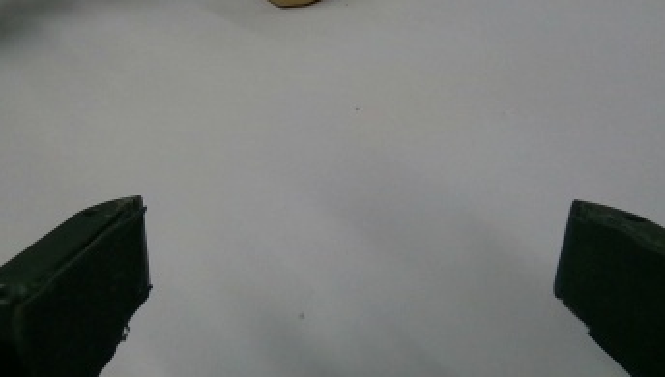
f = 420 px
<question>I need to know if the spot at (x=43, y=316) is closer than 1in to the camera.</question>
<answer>Nope</answer>
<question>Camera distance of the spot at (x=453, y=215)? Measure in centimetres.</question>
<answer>Close to 17cm.</answer>
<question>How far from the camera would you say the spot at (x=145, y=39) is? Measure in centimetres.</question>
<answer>Approximately 29cm.</answer>
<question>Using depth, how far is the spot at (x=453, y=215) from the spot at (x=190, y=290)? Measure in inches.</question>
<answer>Roughly 4in.</answer>
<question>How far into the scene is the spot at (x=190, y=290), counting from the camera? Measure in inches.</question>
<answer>6in.</answer>
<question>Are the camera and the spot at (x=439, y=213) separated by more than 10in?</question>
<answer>Nope</answer>
